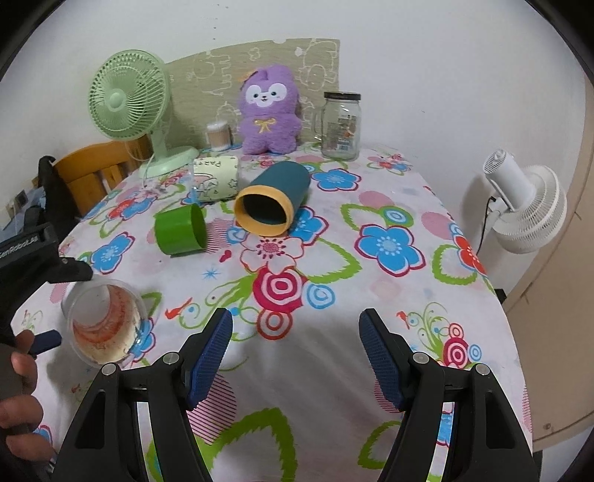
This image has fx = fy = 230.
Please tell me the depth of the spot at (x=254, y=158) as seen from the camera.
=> 45.1 centimeters.
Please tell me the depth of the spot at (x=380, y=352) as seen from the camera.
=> 8.6 centimeters.
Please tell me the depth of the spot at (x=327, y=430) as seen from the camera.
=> 11.4 centimeters.
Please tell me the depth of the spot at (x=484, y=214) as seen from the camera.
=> 60.4 centimeters.
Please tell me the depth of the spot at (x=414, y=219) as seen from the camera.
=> 27.5 centimeters.
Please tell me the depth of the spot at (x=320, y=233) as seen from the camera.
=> 25.7 centimeters.
